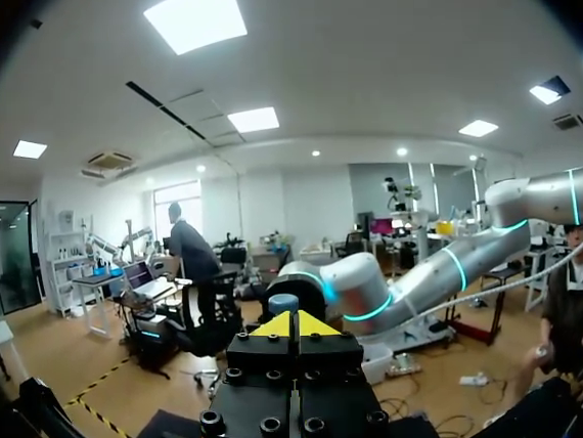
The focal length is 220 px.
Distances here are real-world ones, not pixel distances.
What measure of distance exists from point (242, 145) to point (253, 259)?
1.922m

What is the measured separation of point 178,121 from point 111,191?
3.323 m

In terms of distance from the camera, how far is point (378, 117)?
108.26 inches

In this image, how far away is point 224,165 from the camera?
4.216m

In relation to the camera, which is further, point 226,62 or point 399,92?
point 399,92

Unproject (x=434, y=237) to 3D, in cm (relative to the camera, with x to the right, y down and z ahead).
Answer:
(317.2, 37.8, 407.7)

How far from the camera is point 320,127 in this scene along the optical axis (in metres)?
3.141

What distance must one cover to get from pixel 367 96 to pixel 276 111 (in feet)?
3.766

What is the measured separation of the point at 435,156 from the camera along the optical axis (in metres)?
4.122

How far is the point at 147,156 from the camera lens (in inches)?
122.28

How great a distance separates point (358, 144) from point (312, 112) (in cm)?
140.3

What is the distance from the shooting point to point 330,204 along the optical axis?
493.4 cm

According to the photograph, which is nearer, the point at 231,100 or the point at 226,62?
the point at 226,62

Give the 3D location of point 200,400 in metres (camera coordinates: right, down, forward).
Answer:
(-0.673, 1.315, 1.067)

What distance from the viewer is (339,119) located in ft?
9.414

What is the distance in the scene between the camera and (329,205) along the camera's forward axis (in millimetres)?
4933

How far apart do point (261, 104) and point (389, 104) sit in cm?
162.9

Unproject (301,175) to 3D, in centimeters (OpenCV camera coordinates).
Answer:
(22.4, -100.7, 496.5)

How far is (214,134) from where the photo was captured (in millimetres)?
2955

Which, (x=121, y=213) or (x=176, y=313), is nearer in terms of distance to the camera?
(x=176, y=313)

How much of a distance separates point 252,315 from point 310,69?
295.1cm

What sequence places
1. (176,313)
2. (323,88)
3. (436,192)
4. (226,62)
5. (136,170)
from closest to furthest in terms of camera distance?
(226,62)
(176,313)
(323,88)
(136,170)
(436,192)

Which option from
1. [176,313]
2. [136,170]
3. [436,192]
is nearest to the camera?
[176,313]
